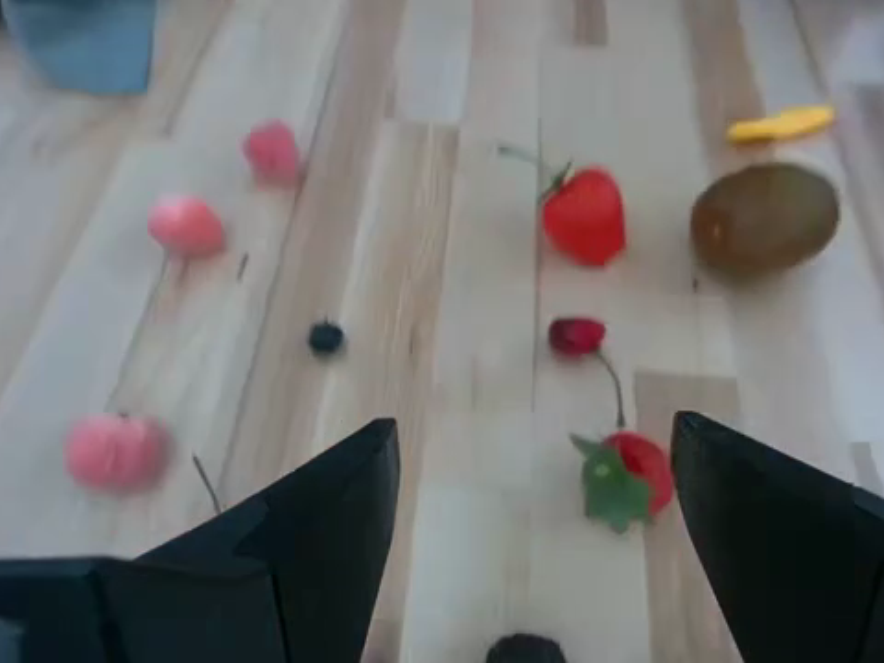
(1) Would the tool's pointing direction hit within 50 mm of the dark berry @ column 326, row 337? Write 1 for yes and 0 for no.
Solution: 0
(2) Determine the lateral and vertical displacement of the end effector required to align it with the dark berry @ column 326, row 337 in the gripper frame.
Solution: left: 75 mm and down: 32 mm
